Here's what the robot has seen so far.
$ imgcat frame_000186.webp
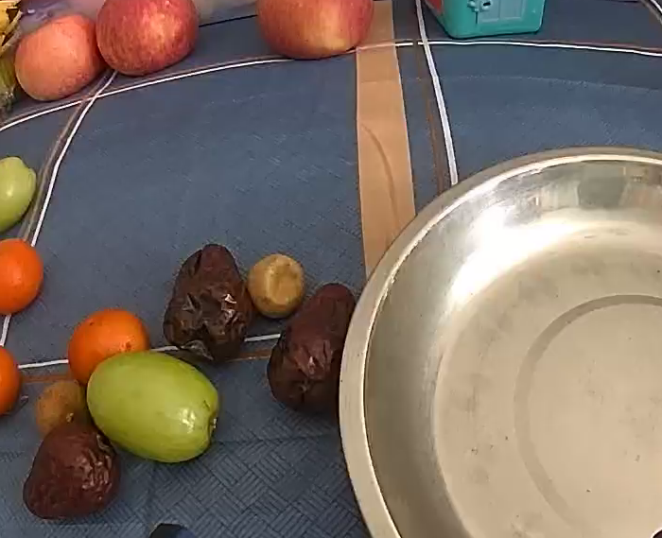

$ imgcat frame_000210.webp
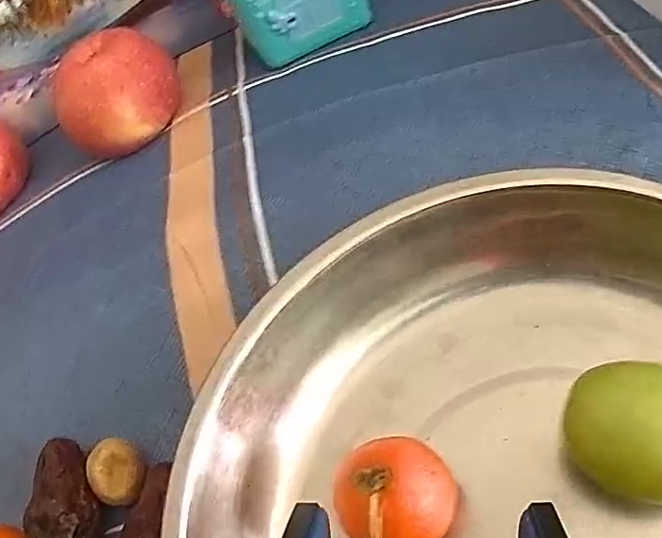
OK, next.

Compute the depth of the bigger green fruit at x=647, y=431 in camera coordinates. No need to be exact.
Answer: roughly 14 centimetres
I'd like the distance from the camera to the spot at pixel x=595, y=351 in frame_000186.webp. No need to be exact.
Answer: roughly 22 centimetres
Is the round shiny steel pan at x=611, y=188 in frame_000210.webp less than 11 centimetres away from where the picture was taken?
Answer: nope
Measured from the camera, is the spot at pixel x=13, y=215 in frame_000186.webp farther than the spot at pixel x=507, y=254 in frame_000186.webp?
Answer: yep
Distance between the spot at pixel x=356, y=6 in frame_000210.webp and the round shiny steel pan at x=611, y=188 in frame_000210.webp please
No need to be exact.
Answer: roughly 21 centimetres
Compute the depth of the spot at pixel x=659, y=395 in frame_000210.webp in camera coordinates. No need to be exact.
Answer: roughly 14 centimetres
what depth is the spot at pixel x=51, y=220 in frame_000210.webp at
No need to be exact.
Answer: roughly 33 centimetres
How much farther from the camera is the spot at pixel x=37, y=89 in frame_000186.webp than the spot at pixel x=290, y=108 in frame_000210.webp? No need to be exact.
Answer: 10 centimetres
